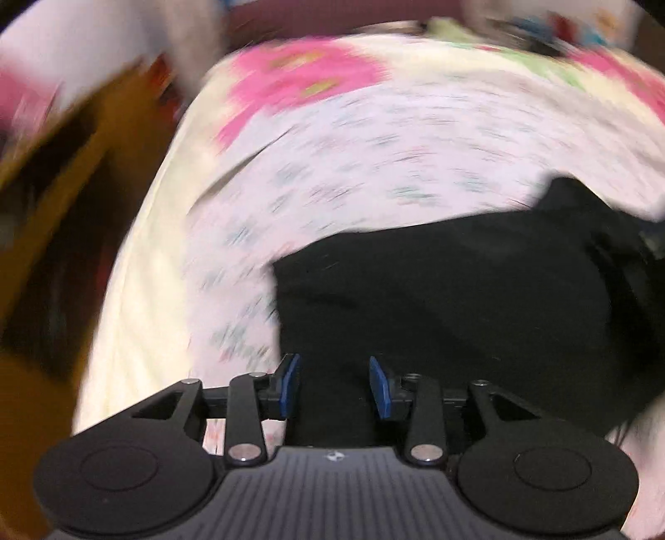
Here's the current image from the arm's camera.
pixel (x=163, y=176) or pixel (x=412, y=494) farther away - Pixel (x=163, y=176).
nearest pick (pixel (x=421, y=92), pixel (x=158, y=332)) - Pixel (x=158, y=332).
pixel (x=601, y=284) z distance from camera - 191 millimeters.
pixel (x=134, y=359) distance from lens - 196 millimeters.
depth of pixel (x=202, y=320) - 218 millimeters.
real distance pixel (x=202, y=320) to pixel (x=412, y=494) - 208 millimeters.
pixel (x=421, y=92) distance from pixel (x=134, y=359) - 536 millimeters.
